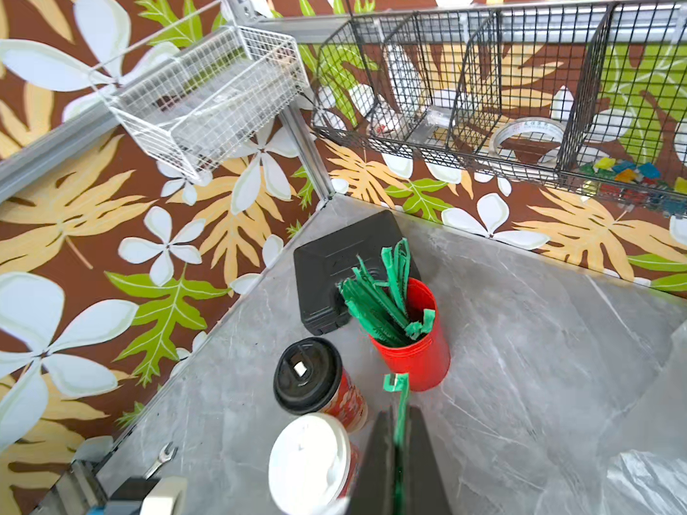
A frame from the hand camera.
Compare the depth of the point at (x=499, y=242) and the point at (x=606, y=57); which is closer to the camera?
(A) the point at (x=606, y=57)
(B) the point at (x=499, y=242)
(A)

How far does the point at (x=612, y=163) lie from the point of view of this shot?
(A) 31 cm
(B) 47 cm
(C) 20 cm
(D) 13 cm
(A)

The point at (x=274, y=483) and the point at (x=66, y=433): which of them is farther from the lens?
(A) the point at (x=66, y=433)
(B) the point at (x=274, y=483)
(A)

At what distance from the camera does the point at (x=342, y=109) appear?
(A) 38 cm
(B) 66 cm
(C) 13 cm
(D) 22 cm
(B)

